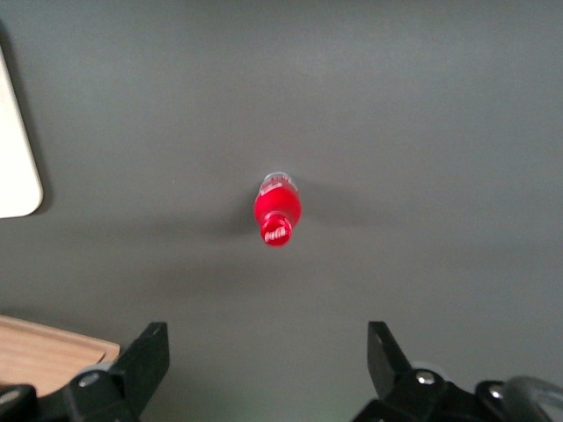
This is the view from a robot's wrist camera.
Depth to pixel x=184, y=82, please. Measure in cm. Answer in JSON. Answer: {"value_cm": 43.6}
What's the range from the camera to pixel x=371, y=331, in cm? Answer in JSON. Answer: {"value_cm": 13.2}
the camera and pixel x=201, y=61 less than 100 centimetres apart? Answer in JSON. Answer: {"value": true}
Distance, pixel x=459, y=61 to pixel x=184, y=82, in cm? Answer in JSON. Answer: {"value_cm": 35.8}
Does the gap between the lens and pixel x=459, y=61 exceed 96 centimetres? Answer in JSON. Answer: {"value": false}
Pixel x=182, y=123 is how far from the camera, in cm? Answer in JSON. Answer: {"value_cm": 44.9}
